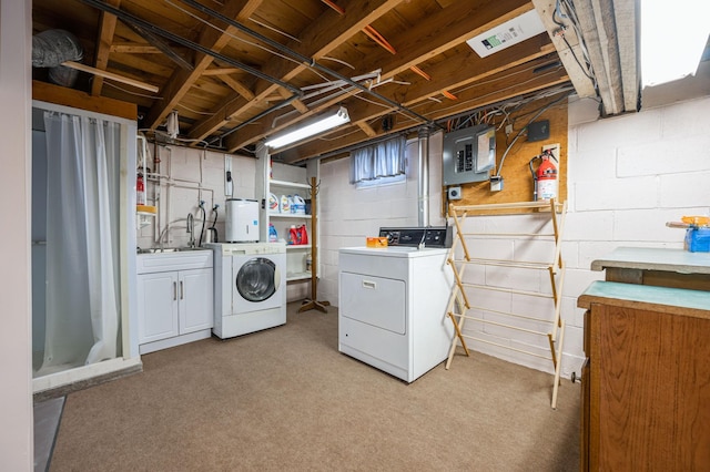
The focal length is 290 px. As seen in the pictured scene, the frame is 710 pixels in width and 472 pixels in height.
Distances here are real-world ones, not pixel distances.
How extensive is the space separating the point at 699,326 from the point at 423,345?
69.2 inches

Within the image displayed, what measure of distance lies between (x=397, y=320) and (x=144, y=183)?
2.79 metres

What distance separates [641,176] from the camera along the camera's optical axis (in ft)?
6.56

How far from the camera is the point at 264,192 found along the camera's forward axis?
3855mm

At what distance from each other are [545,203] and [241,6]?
2325mm

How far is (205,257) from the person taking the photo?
312 centimetres

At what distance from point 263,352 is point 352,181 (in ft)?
7.49

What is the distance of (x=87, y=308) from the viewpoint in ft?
7.44

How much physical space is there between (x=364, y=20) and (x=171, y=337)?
317 cm

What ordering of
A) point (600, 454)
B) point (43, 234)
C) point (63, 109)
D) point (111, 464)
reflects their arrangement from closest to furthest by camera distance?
point (600, 454)
point (111, 464)
point (63, 109)
point (43, 234)

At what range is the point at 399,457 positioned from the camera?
1516 millimetres

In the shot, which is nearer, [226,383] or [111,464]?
[111,464]

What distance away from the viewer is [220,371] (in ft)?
7.91

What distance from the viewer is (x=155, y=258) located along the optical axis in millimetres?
2775

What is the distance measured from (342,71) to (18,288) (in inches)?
86.9

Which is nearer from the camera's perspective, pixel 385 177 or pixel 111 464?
pixel 111 464

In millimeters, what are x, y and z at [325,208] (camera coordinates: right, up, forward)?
(-443, 410, 4363)

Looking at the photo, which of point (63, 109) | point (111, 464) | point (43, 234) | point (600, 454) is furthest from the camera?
point (43, 234)

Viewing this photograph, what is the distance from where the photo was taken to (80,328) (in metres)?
2.26

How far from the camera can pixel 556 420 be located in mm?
1788

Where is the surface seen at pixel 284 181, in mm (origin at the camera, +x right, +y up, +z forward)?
(-1053, 821, 4328)

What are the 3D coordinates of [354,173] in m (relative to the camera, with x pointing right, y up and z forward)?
(-0.01, 0.81, 3.76)

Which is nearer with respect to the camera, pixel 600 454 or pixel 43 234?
pixel 600 454
